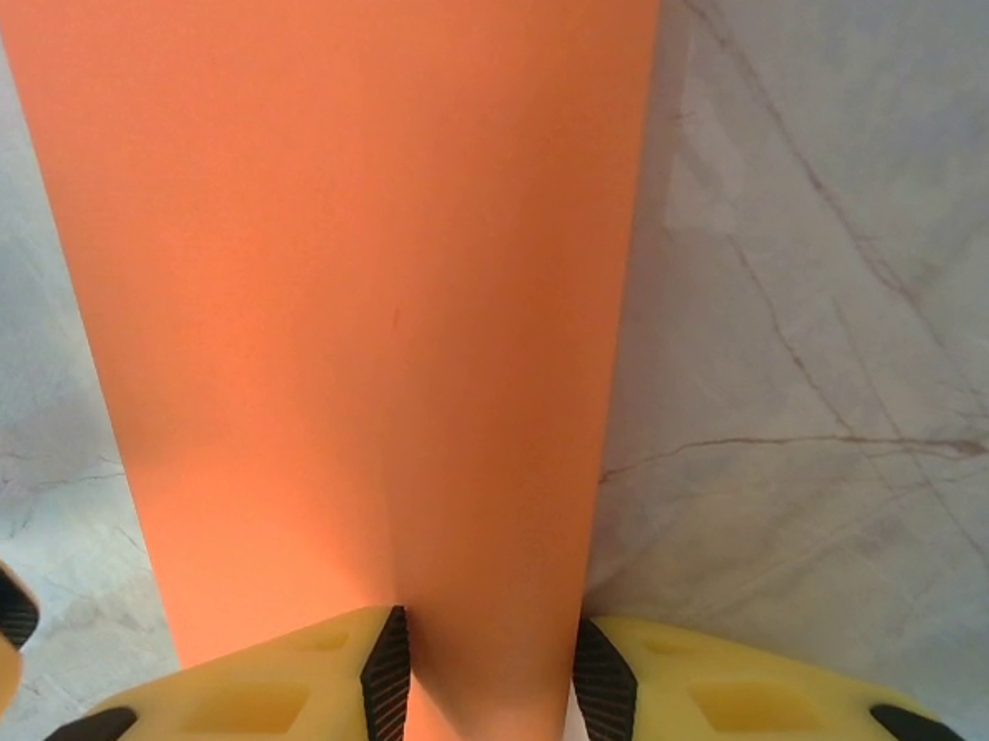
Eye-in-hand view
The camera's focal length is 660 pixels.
Prompt: how far is the paper at pixel [364, 291] off the gripper centerline, left or right?
Response: left 17 mm

Prompt: How far ahead of the fingertips is the paper at pixel [364, 291], measured along the gripper's pointing direction?
Response: 9 mm

Prompt: Teleop check: in the wrist view, should I jog up or down to line up with the paper at pixel [364, 291], and how far?
[A] down 48 mm
[B] up 48 mm
Response: B

